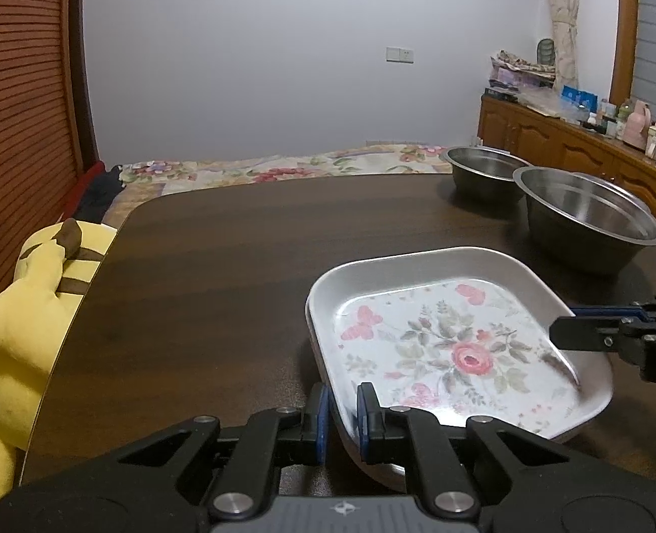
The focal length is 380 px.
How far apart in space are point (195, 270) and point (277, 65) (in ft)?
6.537

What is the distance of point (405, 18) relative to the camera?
1851 mm

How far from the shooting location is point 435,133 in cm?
229.1

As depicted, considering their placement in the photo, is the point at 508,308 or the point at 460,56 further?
the point at 460,56

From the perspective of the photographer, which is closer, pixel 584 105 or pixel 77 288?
pixel 77 288

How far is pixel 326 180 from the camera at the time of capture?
18.19 inches

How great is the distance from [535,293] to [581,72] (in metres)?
2.342

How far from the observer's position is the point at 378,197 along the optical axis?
0.420 meters

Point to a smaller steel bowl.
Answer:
(487,171)

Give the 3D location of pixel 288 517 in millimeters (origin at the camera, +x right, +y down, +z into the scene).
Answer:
(-7, 42, 53)

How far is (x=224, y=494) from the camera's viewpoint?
5.8cm

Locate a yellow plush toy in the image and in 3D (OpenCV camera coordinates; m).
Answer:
(37, 309), at (-0.349, 0.040, 0.347)

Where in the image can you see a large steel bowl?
(590,219)

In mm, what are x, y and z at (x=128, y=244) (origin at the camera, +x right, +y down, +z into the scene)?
(-203, -27, 343)

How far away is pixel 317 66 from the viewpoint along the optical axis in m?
1.954

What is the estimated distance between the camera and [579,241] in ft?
0.904

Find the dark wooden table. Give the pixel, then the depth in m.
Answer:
[223, 279], 0.287 m

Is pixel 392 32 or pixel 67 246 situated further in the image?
pixel 392 32

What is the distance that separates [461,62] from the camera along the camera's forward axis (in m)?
2.037

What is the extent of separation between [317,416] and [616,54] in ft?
7.738

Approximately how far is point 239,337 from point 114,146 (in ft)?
7.410
